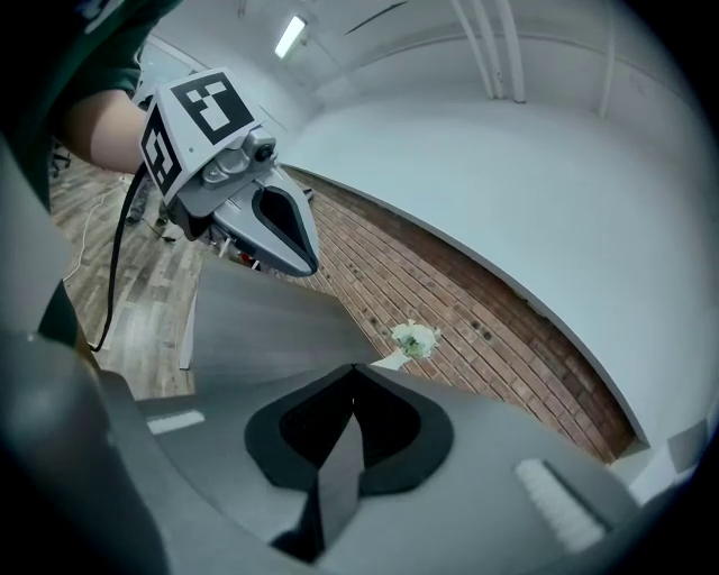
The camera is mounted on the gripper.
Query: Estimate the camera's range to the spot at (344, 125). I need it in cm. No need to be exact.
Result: I'd say 170 cm.
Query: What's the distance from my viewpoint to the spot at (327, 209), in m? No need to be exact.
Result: Approximately 1.54 m.
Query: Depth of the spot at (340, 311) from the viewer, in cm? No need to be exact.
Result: It's about 100 cm away.
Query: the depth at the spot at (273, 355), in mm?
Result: Close to 426 mm.
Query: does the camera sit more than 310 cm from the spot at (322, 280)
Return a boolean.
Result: false
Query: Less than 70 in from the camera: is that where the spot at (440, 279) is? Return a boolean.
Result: true
